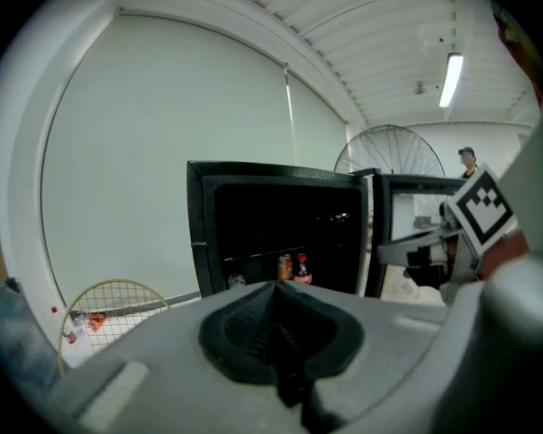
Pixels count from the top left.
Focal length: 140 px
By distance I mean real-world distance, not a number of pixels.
straight-line distance point [294, 118] to point [185, 206]:
1289 mm
straight-line distance point [254, 144] to point [190, 261]:
889 mm
straight-line distance point [169, 281] to point [218, 284]:
720 mm
point [190, 261] camera depth:
708 mm
